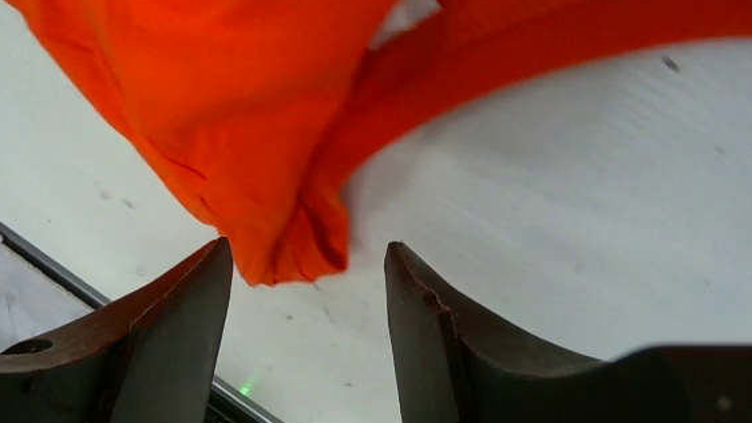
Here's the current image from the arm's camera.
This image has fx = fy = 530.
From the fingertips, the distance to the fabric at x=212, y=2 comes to 7.9 cm.
